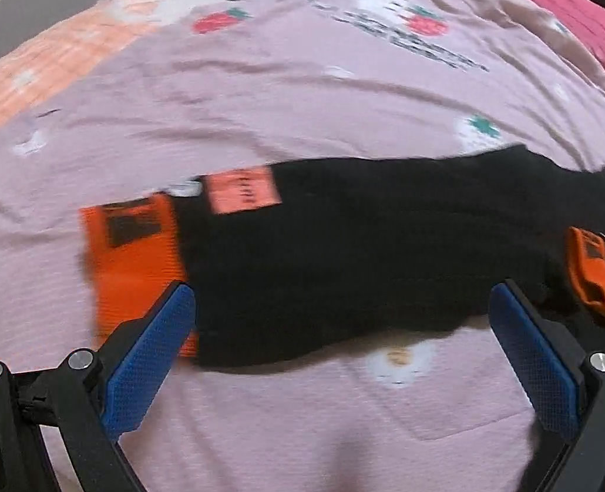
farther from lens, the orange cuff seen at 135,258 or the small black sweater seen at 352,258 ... The small black sweater.
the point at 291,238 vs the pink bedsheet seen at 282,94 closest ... The point at 291,238.
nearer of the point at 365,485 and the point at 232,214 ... The point at 365,485.
